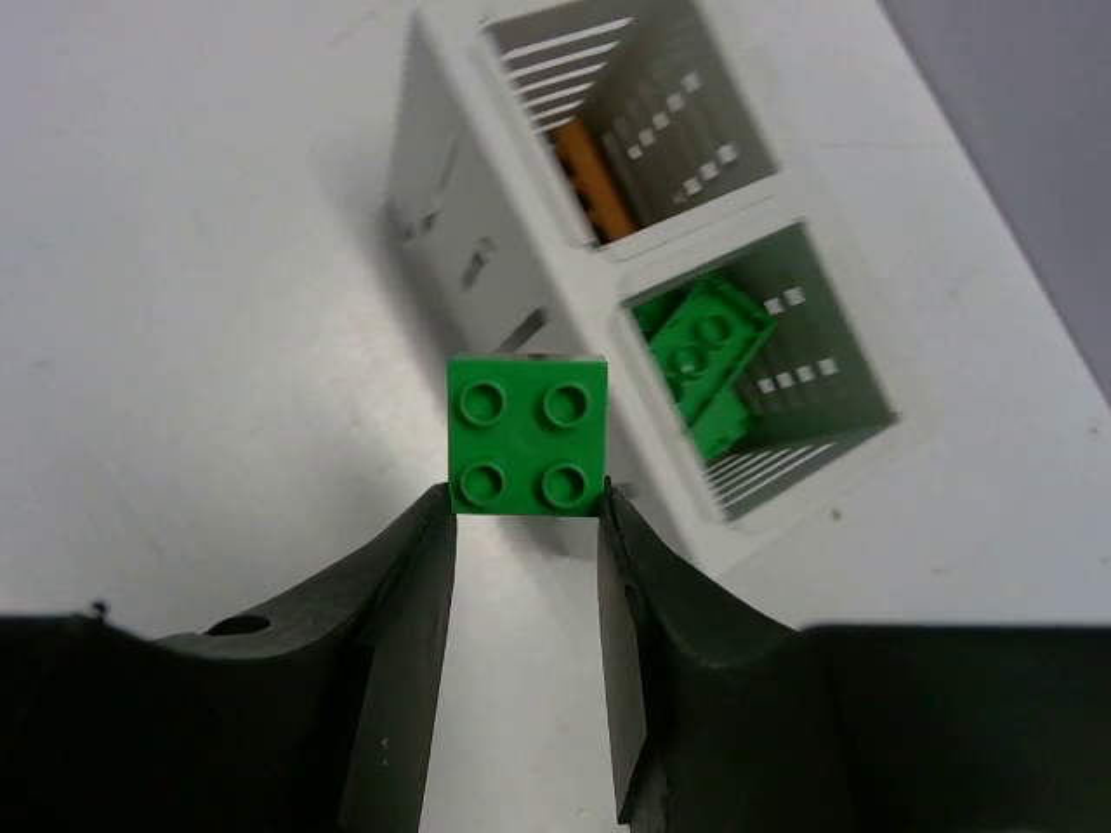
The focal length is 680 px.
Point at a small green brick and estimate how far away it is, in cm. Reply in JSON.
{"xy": [526, 415], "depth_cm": 13.4}
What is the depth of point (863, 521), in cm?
37.1
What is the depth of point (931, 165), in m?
0.414
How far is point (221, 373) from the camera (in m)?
0.287
